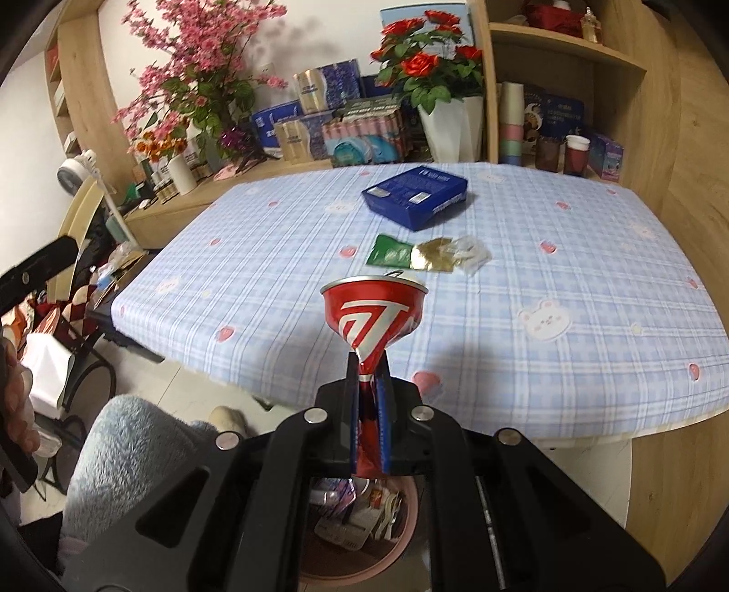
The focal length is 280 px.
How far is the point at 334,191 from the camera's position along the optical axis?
1.922 feet

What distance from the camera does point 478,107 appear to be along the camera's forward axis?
1.727 feet

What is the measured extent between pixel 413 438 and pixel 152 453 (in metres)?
0.419

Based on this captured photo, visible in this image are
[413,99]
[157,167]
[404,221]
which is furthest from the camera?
[157,167]

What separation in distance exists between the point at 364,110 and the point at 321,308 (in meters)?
0.679

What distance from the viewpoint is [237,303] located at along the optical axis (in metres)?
0.374

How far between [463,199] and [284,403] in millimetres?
428

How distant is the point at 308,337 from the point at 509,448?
0.271m

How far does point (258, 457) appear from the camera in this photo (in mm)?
65

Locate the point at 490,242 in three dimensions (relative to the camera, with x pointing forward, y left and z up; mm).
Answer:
(370, -179, 71)

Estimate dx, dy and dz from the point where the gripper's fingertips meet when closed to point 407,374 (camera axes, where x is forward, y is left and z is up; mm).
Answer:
(125, -39, -41)

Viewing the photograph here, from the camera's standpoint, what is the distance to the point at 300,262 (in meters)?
0.412

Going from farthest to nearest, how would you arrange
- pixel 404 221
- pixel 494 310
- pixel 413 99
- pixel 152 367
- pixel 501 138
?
pixel 152 367, pixel 501 138, pixel 413 99, pixel 404 221, pixel 494 310

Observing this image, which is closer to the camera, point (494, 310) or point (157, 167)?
point (494, 310)

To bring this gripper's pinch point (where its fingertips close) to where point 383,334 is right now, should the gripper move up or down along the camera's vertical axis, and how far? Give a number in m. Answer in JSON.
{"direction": "up", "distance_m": 0.020}

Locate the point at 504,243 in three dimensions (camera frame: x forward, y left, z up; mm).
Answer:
(363, -199, 69)

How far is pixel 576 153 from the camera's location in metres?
0.489

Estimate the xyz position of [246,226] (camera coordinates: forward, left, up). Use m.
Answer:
(0.550, 0.252, 0.139)

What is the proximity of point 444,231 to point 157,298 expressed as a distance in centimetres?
52.8

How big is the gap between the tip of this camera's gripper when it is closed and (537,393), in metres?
0.185

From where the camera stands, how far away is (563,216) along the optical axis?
0.391 metres

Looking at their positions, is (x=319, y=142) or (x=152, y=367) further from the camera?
(x=152, y=367)

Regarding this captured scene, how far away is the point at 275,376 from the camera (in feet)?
0.926

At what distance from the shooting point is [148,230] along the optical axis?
121.8 centimetres

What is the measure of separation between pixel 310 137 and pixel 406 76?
441mm

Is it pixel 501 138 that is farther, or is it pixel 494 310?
pixel 501 138

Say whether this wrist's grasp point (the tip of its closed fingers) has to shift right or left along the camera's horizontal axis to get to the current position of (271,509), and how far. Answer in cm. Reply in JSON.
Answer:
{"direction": "left", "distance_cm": 2.0}
